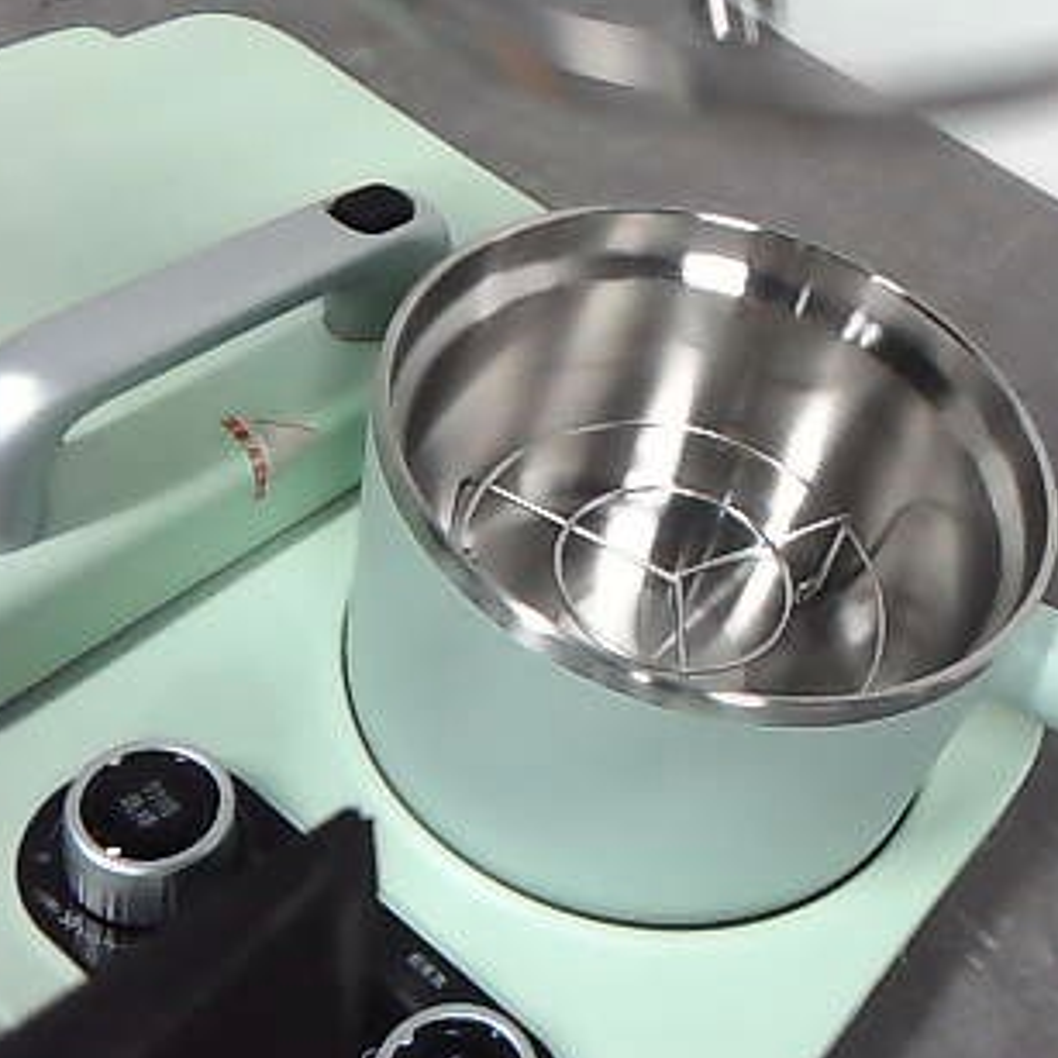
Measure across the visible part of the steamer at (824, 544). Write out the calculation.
Actual span ≈ 15.4 cm
Opposite edges: (780, 237), (870, 854)
Span in pixels = √((870 - 780)² + (854 - 237)²) = 624 px
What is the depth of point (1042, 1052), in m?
0.416
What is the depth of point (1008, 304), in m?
0.659
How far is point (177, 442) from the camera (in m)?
0.359
